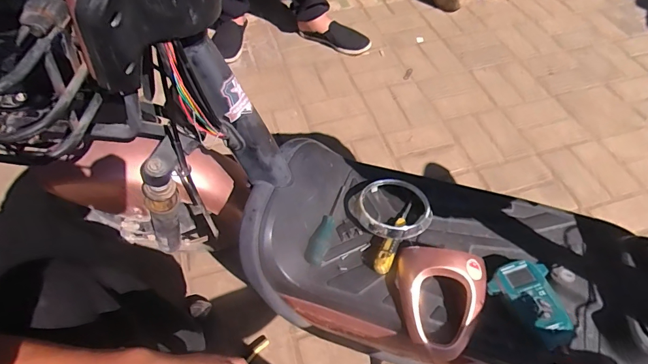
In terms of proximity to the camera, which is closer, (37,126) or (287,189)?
(37,126)

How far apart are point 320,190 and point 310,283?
0.14m

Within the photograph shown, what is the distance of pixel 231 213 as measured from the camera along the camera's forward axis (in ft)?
2.32

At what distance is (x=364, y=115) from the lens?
1202 millimetres

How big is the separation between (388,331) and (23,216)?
98.0 centimetres

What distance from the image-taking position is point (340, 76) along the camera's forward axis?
4.378 ft

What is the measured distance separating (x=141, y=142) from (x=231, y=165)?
0.14 m

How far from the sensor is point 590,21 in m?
1.49

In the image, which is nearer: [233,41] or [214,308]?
[214,308]

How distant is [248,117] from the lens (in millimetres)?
480

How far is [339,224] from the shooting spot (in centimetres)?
60.3

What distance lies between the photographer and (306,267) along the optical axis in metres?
0.56

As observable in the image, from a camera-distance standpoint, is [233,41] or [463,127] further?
[233,41]

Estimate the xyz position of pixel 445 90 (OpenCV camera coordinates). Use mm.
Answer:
(398, -300, 1281)

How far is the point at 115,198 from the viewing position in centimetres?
63.1

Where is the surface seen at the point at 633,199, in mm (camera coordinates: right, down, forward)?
(803, 45, 1017)

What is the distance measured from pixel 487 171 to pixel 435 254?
2.101 ft

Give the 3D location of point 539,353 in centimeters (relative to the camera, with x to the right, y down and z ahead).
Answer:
(25.8, 20.5, 46.8)

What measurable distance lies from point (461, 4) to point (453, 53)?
255mm

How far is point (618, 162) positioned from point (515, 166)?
29.1 cm

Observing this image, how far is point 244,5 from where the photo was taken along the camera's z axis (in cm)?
144.3

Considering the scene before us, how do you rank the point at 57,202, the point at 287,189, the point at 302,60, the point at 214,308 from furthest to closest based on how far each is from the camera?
the point at 302,60, the point at 57,202, the point at 214,308, the point at 287,189

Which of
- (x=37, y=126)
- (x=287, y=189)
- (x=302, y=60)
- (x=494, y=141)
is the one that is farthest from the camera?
(x=302, y=60)
